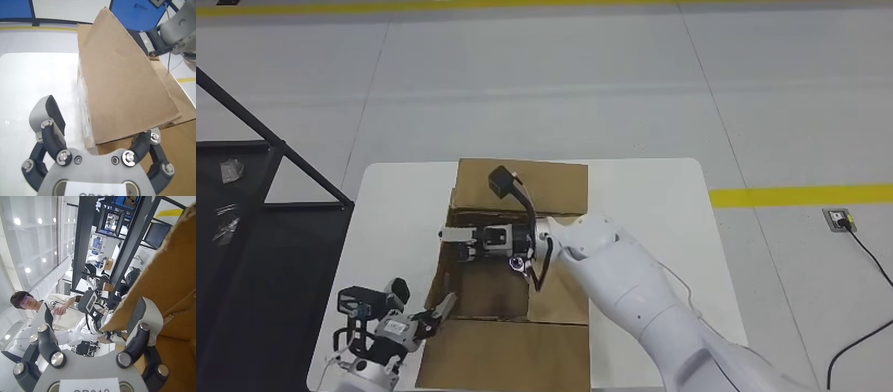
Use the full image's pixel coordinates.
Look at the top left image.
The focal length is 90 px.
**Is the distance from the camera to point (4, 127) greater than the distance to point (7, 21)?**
no

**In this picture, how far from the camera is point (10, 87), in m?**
0.31 m

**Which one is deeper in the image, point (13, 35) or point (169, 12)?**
point (169, 12)

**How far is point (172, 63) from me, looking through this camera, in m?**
2.14 m

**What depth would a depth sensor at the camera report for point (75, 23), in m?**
1.83 m

